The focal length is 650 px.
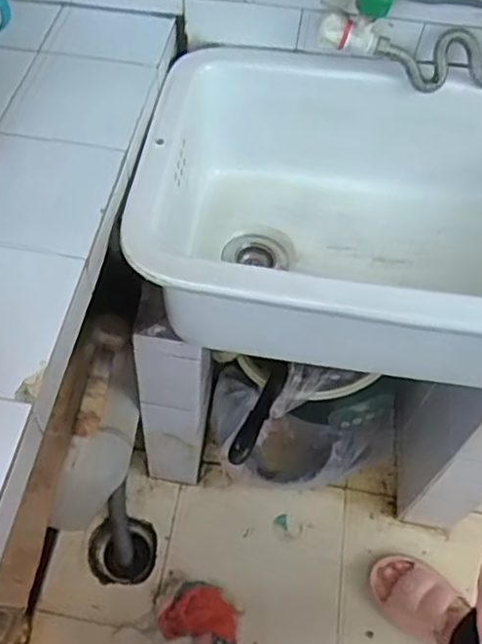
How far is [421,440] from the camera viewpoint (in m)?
1.208

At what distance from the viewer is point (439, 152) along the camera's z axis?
89.2cm

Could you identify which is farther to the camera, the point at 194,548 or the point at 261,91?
the point at 194,548

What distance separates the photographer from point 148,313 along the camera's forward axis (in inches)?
32.01

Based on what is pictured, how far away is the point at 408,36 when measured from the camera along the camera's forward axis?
840 mm

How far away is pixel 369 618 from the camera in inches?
44.01

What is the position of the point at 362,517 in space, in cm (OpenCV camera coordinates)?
(21.7, 35.0, 121.0)

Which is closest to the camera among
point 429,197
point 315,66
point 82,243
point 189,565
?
point 82,243

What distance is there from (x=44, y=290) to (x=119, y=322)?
1.150 ft

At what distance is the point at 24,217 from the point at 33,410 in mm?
264

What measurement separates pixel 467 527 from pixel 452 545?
4.2 cm

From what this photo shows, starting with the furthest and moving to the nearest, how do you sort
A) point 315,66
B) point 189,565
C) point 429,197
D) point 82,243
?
point 189,565
point 429,197
point 315,66
point 82,243

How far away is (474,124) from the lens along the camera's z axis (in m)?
0.843

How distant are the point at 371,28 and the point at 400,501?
881mm

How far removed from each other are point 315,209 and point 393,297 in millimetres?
402

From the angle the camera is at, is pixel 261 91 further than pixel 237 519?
No

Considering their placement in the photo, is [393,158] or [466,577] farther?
[466,577]

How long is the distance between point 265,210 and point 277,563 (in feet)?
2.001

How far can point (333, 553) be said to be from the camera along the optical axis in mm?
1176

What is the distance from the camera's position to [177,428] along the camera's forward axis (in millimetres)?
1024

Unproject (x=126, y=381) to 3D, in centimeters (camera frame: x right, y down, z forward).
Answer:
(-17.5, 8.9, 98.2)

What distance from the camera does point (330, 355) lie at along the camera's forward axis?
29.58 inches

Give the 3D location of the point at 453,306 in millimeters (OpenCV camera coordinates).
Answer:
(197, -15, 624)
